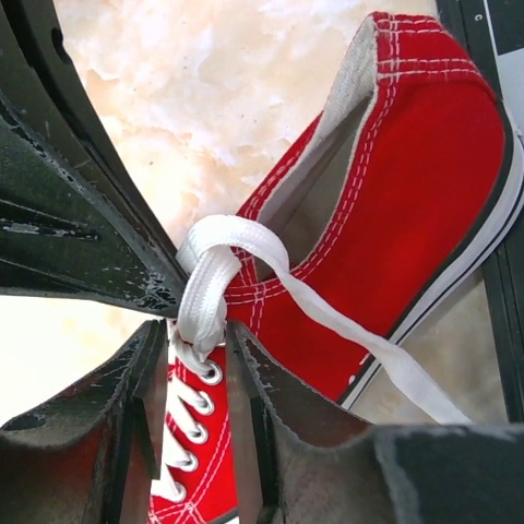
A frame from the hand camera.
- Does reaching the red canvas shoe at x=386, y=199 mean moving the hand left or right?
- Right.
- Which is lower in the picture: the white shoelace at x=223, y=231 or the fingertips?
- The fingertips.
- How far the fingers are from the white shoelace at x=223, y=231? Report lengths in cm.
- 3.4cm.
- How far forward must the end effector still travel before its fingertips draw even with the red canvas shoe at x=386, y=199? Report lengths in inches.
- 0.9in.
